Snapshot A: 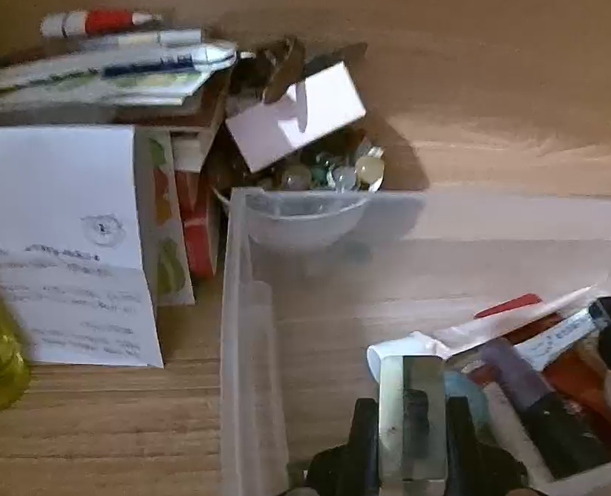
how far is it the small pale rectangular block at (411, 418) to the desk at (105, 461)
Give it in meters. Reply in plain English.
The distance separating the small pale rectangular block at (411, 418) and the desk at (105, 461) is roughly 0.164 meters.
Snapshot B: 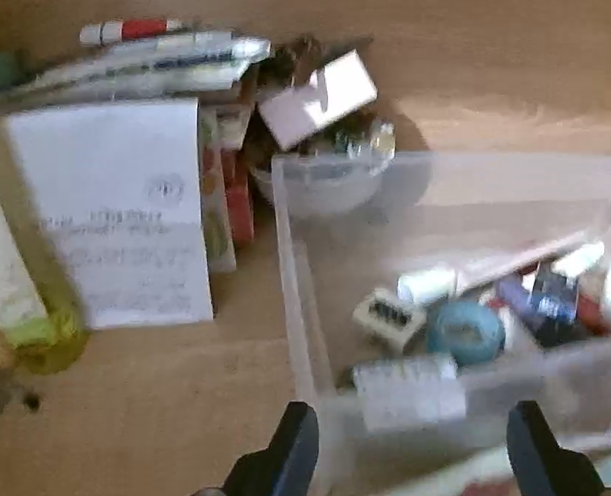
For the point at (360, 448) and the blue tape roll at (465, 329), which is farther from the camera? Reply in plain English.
Comparing the point at (360, 448) with the blue tape roll at (465, 329), the object at greater depth is the blue tape roll at (465, 329).
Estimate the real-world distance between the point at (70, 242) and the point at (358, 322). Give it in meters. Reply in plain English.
In the real scene, the point at (70, 242) and the point at (358, 322) are separated by 0.169 meters, point to point.
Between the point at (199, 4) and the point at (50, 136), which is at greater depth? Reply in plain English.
In this photo, of the point at (199, 4) and the point at (50, 136), the more distant one is the point at (199, 4).
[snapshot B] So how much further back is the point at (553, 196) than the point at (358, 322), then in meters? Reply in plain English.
The camera's distance to the point at (553, 196) is greater than its distance to the point at (358, 322) by 0.051 meters.
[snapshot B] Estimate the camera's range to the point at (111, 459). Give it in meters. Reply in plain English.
The point at (111, 459) lies at roughly 0.199 meters from the camera.
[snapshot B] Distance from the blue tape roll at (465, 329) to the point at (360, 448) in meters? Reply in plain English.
The point at (360, 448) and the blue tape roll at (465, 329) are 0.101 meters apart.
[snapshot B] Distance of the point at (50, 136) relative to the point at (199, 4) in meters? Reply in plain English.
Straight-line distance, the point at (199, 4) to the point at (50, 136): 0.169 meters.
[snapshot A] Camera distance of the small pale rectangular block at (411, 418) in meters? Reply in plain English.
From the lens, the small pale rectangular block at (411, 418) is about 0.103 meters away.
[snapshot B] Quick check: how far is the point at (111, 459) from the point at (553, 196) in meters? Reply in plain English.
The point at (111, 459) and the point at (553, 196) are 0.322 meters apart.
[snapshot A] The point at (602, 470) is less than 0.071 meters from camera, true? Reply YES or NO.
NO
